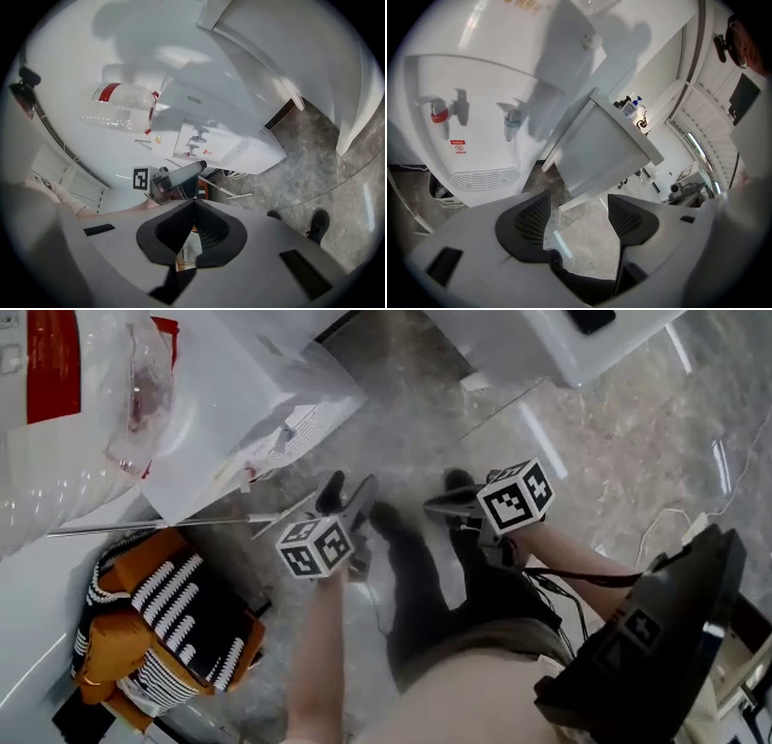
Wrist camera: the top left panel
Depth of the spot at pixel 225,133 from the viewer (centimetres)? Its depth is about 34.8 centimetres.
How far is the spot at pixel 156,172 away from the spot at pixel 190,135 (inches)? Close to 9.2 inches.
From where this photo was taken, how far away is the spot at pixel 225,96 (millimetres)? The spot at pixel 225,96 sits about 470 millimetres away.
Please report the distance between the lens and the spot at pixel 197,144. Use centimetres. Roughly 44.4 centimetres from the viewpoint.
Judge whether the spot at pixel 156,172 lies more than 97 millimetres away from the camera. yes
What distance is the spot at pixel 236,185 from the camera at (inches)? Somewhere near 35.9 inches.
